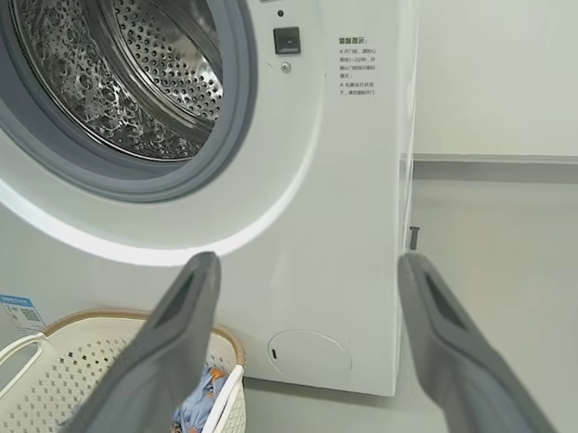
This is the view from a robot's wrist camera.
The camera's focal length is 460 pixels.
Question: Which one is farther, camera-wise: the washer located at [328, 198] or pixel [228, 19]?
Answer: washer located at [328, 198]

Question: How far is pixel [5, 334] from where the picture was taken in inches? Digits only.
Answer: 30.0

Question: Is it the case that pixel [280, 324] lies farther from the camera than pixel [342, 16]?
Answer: yes

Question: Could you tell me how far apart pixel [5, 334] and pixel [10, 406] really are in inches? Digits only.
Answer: 12.2

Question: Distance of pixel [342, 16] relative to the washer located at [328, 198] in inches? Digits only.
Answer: 6.0

